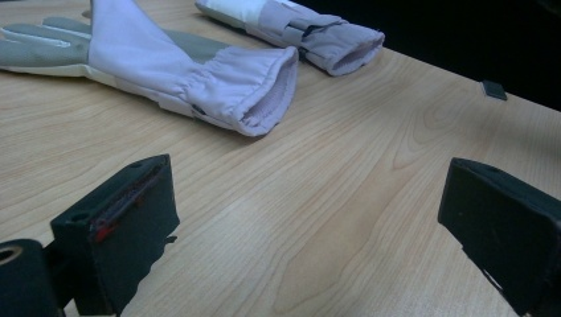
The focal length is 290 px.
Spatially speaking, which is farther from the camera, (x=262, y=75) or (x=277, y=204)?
(x=262, y=75)

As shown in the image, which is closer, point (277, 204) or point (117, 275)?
point (117, 275)

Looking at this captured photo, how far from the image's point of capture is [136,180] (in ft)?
0.245

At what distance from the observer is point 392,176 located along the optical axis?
196 mm

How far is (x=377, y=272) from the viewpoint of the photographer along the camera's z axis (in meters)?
0.139

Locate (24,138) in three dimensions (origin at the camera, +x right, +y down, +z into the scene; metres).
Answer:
(-0.157, -0.013, 0.174)

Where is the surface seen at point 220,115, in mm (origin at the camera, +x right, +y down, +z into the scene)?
(-38, -27, 180)

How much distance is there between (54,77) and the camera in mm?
232

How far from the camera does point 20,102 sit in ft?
0.658

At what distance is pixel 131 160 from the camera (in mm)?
173

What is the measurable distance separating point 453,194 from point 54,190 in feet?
0.592

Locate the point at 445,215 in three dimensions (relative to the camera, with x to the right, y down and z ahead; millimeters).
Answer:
(51, 18, 89)

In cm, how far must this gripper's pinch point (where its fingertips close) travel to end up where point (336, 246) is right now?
5.4

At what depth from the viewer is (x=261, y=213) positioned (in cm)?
15.6

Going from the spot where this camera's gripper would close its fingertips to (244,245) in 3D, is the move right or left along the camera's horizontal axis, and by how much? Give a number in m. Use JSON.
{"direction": "left", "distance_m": 0.027}

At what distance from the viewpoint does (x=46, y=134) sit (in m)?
0.180

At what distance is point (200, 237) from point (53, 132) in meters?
0.127

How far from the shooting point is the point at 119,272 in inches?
2.56

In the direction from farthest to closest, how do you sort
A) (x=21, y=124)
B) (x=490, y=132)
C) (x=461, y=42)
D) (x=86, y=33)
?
1. (x=461, y=42)
2. (x=490, y=132)
3. (x=86, y=33)
4. (x=21, y=124)

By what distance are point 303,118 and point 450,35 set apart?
0.288 metres

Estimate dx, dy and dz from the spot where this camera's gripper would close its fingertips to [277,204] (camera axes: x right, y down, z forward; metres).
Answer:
(-0.012, 0.018, 0.050)

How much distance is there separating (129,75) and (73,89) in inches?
2.30

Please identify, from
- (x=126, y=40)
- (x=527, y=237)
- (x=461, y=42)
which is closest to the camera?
(x=527, y=237)

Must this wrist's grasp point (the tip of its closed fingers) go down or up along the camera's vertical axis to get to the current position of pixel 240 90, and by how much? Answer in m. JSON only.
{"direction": "up", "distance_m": 0.053}

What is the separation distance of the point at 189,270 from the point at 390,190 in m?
0.129

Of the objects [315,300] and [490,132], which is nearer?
[315,300]

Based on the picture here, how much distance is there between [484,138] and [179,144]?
256mm
